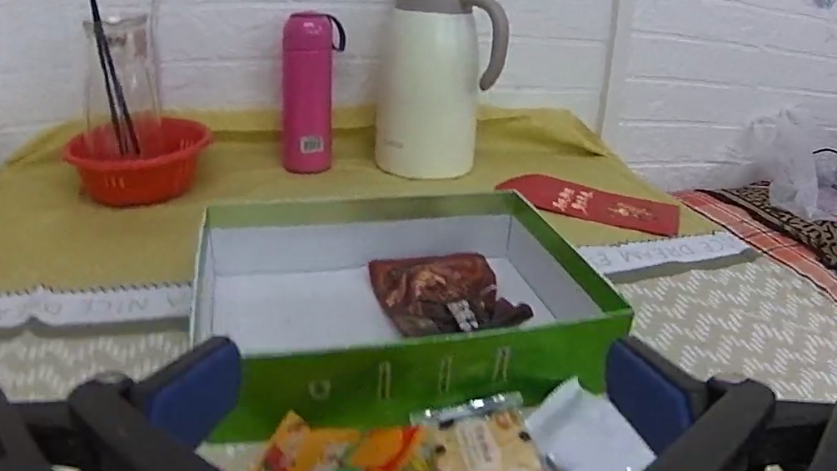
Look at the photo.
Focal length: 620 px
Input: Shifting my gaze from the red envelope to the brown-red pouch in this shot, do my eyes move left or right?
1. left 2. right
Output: 1
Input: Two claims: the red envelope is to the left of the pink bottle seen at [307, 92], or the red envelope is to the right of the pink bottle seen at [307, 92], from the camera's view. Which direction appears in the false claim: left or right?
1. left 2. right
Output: 1
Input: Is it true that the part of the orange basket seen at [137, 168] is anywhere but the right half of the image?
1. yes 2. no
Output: 1
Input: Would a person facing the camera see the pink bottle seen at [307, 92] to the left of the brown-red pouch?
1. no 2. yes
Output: 1
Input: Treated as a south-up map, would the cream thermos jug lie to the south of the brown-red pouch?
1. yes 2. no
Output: 1
